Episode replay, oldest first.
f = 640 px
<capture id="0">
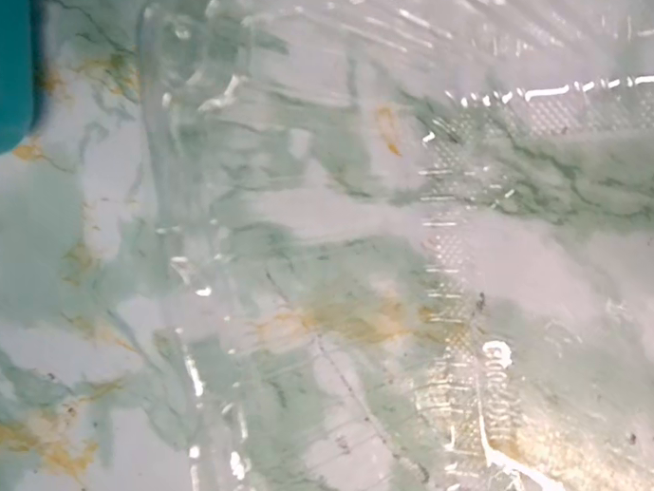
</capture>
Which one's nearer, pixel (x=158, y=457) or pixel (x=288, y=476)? pixel (x=288, y=476)
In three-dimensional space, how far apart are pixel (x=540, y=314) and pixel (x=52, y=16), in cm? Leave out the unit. 17
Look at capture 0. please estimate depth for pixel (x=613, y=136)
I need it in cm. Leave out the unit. 13
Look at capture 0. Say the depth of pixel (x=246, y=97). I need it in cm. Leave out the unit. 19
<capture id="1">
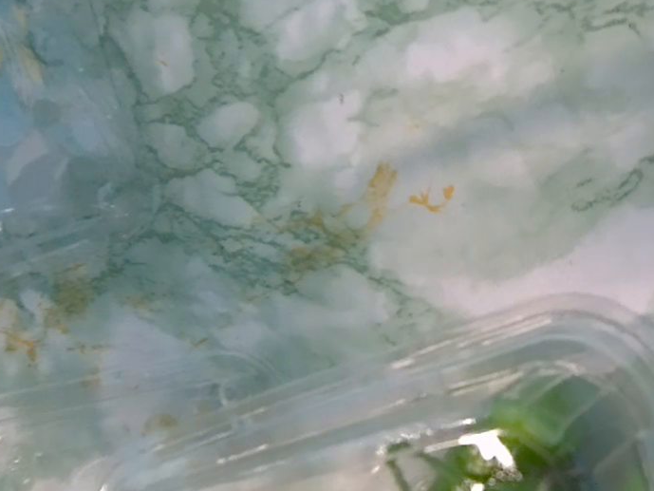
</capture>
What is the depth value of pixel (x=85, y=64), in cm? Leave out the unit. 25
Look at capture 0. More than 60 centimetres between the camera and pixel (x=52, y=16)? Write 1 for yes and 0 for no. 0
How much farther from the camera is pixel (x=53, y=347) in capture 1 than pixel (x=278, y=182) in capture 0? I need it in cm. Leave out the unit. 8
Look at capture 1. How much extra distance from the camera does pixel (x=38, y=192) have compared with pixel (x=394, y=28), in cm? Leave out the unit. 10
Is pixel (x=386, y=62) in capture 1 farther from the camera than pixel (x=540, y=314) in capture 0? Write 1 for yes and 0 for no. 1
